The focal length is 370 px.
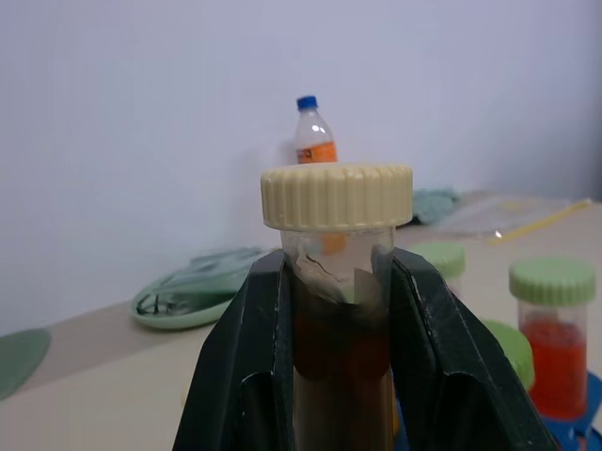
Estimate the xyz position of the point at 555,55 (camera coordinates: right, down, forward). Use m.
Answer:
(0.581, -0.392, 0.841)

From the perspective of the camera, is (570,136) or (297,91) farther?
(570,136)

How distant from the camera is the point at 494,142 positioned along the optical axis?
0.821 metres

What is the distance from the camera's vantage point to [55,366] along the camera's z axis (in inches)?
16.55

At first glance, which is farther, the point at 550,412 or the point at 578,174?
the point at 578,174

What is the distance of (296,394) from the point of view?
0.086m

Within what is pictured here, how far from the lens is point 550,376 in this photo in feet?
0.590

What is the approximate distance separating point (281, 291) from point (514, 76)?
945 millimetres

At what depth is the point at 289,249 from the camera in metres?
0.080

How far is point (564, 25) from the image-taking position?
0.837 m

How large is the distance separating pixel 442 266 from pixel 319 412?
0.147m

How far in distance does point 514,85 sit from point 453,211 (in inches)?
14.44

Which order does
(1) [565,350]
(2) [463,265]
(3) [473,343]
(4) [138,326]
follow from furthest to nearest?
(4) [138,326], (2) [463,265], (1) [565,350], (3) [473,343]

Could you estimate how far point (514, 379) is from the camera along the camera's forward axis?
0.057 m

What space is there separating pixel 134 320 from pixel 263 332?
50.9 centimetres

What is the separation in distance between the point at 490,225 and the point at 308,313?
1.885 feet

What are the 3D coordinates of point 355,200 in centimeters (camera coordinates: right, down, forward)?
(1.0, -0.5, 7.1)

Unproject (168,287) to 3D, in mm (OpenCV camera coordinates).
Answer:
(-166, 77, 466)

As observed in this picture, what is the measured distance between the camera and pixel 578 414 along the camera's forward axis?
0.182 meters

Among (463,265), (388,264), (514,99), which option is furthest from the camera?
(514,99)

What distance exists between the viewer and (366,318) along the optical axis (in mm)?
79

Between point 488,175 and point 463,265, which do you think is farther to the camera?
point 488,175

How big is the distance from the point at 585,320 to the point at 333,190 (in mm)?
174
